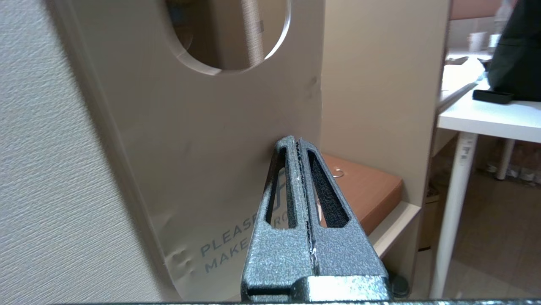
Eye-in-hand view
What is the true 3D distance from the spot at (373,140) to the spot at (474,289)? Report lengths in cm. Roughly is fine. Number only. Answer: 74
What's the depth to the spot at (373,140)? Report lengths in cm. Roughly is fine. Number only. Answer: 86
How far does the spot at (371,229) sit from the spot at (468,154)? Report lengths in cm. Roughly is fine. Number only. Answer: 32
The spot at (371,229) — depth? Report lengths in cm. Roughly is fine. Number only. Answer: 75
Camera-to-spot at (474,289) range? Report lengths in cm. Roughly is fine. Number only. Answer: 106
